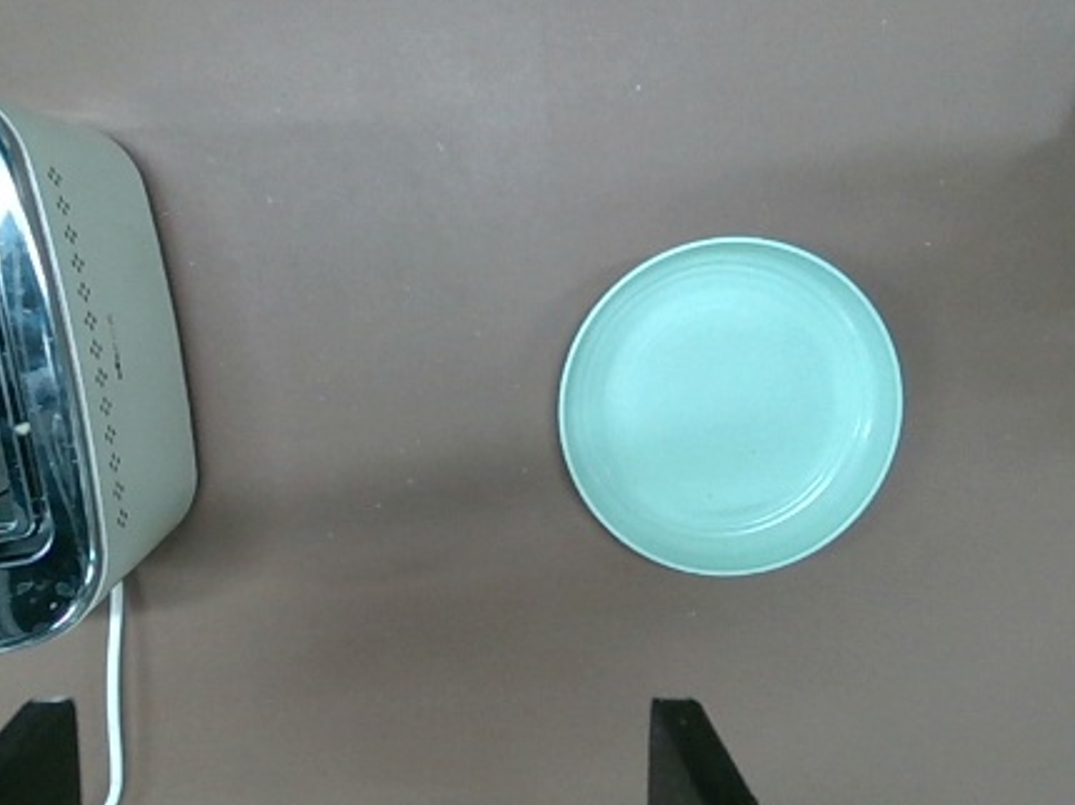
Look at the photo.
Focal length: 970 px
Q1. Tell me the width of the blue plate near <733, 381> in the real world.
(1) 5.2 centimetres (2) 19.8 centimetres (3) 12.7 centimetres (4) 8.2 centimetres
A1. 2

